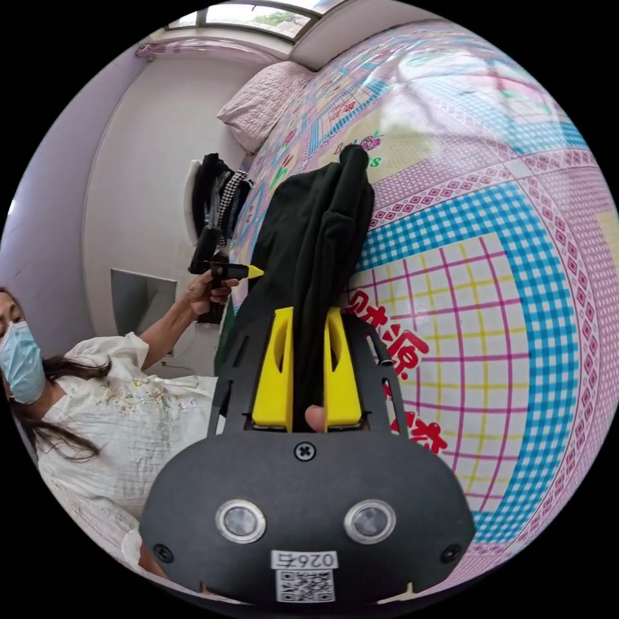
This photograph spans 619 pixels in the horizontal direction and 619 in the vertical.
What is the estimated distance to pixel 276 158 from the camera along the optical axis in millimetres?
653

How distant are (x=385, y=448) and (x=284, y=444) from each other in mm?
31

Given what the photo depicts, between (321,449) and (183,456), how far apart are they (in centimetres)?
4.5

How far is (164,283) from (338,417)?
2.89m

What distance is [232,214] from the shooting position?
100.2 cm

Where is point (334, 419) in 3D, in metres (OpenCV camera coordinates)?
(0.010, 0.038, 0.059)

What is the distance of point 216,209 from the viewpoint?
0.92m

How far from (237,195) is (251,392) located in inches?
48.83

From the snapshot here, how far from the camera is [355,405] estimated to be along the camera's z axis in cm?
6.3

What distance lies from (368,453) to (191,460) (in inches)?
2.15

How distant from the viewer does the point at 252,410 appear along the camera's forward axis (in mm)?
62

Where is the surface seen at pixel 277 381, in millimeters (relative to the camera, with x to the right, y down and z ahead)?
(-13, 28, 73)

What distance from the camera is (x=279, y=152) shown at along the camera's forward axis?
63.5cm

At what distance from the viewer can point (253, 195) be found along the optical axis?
2.652 feet

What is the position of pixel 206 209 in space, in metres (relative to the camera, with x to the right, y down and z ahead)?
(-0.628, -0.643, 0.904)

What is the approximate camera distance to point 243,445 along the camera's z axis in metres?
0.04

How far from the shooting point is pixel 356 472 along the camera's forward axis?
0.125 ft

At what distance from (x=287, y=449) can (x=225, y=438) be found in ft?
0.07
